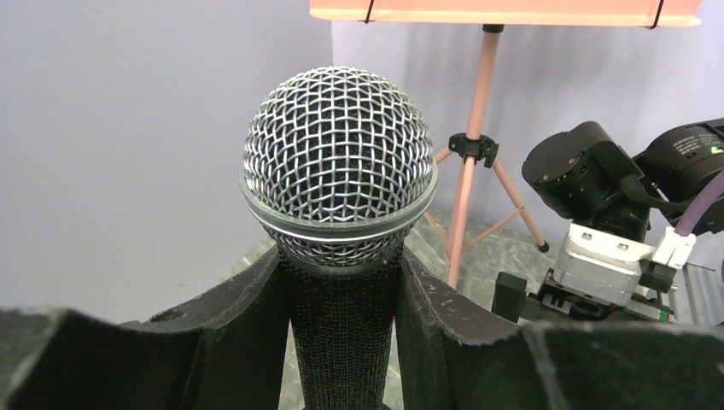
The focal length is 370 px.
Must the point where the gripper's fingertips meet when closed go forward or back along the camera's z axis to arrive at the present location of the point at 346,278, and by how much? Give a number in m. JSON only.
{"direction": "back", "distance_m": 0.046}

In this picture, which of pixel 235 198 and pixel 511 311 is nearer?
pixel 511 311

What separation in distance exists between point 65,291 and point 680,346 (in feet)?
1.891

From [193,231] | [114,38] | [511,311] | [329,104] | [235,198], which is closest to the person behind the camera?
[329,104]

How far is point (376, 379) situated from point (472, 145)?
41.8cm

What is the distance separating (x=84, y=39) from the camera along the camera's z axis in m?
0.394

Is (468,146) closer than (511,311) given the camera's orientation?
No

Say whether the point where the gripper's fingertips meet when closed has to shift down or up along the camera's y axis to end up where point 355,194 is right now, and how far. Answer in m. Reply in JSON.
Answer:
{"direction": "up", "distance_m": 0.020}

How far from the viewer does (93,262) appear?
46.7cm

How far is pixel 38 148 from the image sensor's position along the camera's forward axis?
38.6cm

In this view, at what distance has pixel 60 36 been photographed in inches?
14.77

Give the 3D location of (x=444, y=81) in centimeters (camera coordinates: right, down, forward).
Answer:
(16.3, -24.6, 71.9)

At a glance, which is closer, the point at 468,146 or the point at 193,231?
the point at 468,146

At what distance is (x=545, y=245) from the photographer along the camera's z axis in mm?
710

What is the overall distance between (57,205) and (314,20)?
53.9cm

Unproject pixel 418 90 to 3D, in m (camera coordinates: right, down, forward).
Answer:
(0.118, -0.238, 0.753)

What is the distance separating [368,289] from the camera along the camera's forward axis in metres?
0.110

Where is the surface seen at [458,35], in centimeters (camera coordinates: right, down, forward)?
(17.7, -31.1, 66.4)

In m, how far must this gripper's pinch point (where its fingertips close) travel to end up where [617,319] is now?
0.227

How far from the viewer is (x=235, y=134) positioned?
621mm

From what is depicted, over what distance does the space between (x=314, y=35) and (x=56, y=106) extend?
47.6cm

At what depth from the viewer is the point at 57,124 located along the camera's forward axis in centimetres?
39.4

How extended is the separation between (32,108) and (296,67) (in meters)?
0.432

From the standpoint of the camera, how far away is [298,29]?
68.3 cm

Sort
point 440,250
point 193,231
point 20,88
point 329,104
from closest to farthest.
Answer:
point 329,104 → point 20,88 → point 193,231 → point 440,250

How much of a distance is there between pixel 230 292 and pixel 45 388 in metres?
0.058

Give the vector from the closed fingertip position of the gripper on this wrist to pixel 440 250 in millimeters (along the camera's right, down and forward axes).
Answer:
(163, 68, 578)
